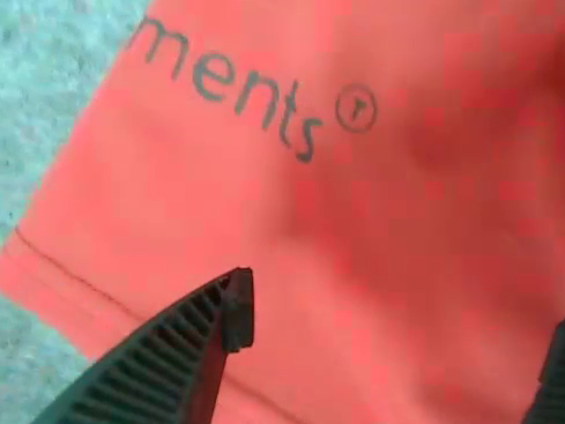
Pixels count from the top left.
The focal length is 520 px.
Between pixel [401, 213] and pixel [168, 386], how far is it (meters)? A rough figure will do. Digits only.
0.08

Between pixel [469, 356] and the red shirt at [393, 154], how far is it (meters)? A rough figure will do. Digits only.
0.06

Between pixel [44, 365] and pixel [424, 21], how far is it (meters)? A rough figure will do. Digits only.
0.17

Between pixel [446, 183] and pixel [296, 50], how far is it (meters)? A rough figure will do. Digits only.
0.06

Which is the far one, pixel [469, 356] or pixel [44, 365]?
pixel [44, 365]

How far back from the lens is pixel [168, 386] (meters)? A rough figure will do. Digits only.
0.09

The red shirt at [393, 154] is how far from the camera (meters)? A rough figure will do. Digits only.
0.15

